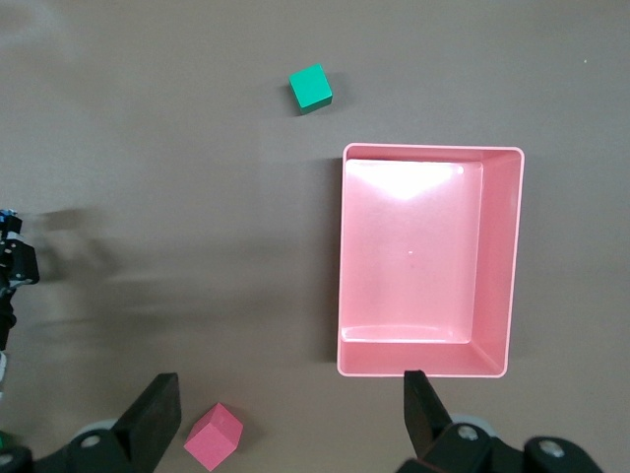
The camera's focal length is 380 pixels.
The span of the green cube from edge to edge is 5.4cm.
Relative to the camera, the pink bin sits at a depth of 58.1cm.
